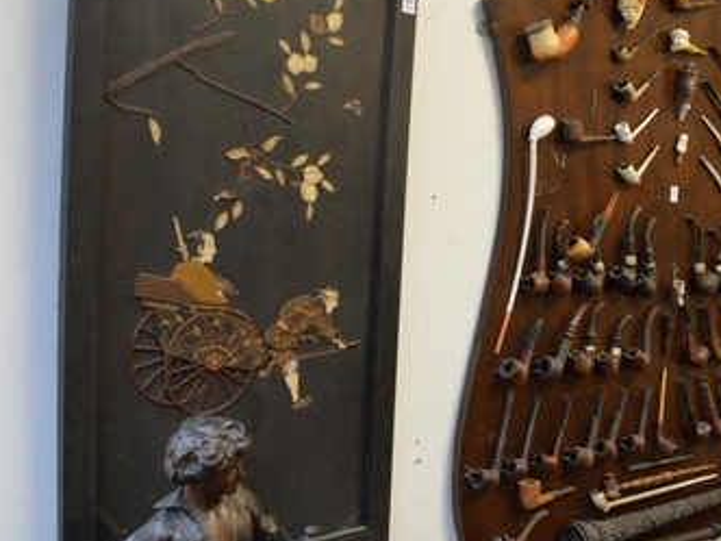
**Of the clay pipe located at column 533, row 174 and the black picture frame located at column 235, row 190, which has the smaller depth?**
The black picture frame is closer.

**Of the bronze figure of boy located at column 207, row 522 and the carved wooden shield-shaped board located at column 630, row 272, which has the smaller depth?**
The bronze figure of boy is closer.

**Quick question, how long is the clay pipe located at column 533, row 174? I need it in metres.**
0.38m or so.

